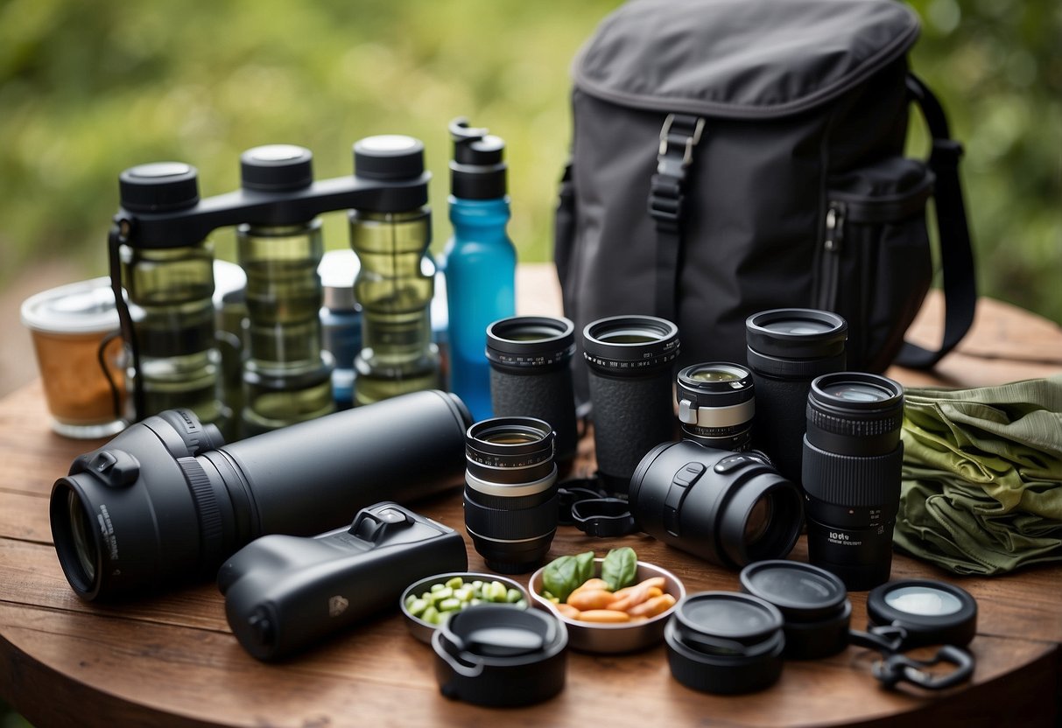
Distance of the metal clip at pixel (918, 673) relative to the clear green water bottle at pixel (282, 302) in feet? No need to be exact.
Just about 2 feet.
How far does the clear green water bottle at pixel (282, 302) lie from the point of view of this shot in feet? No need to be exact.
Its depth is about 5 feet.
Please tell me the depth of the black camera lens at pixel (241, 489) as seen from the camera. (Unit: feet) No need to be exact.
Close to 4 feet.
how far away is the blue water bottle at pixel (476, 259) from the camera in this shot
(Unit: feet) No need to be exact.
That's 5 feet.
